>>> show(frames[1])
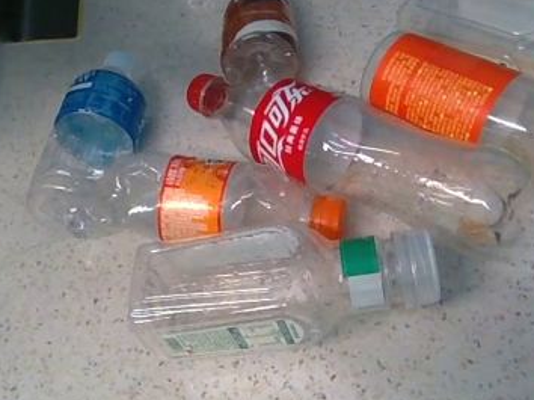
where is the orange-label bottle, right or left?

right

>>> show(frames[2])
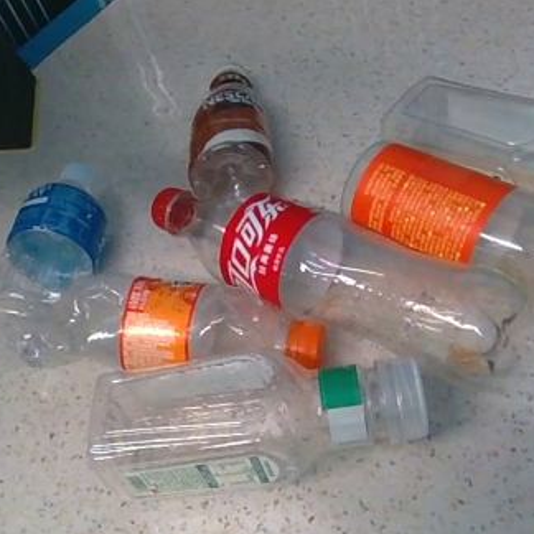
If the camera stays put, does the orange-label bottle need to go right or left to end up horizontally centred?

left

